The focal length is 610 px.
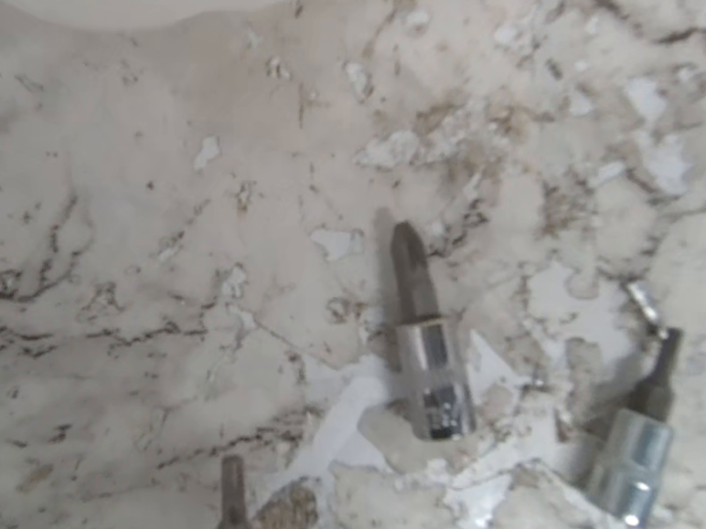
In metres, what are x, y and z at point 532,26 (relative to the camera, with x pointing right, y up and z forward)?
(0.033, 0.043, 0.127)

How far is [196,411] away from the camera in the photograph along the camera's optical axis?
116 millimetres

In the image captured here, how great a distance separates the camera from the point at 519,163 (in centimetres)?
12.7

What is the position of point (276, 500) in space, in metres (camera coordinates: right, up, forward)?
(-0.016, -0.042, 0.119)

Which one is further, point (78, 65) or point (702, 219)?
point (702, 219)

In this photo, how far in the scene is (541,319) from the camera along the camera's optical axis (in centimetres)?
12.9

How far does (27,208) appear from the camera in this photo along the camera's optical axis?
0.355ft

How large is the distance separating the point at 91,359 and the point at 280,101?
2.33 inches

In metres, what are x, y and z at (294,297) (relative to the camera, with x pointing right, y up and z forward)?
(-0.012, -0.006, 0.119)

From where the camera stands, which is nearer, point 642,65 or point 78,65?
point 78,65

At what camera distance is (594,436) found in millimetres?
131

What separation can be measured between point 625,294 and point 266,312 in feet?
0.23

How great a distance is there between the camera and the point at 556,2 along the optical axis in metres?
0.13

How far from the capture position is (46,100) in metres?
0.11

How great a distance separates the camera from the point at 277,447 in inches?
4.69

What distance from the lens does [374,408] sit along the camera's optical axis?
4.83 inches
